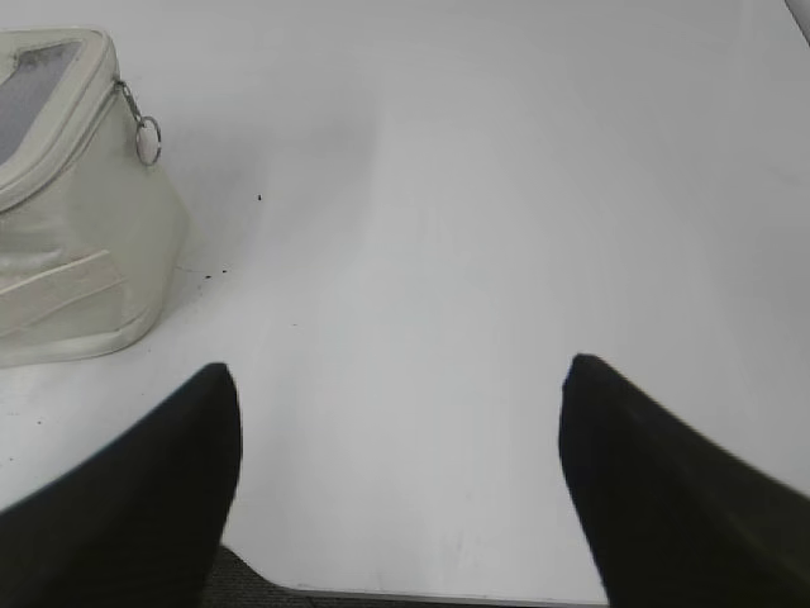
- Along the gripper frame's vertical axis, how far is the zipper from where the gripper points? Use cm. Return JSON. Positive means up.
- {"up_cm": 0.6}
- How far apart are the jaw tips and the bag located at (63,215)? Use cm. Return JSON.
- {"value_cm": 25.7}
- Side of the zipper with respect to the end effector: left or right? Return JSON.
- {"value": "left"}
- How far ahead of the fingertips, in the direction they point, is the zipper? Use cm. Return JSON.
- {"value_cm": 21.8}
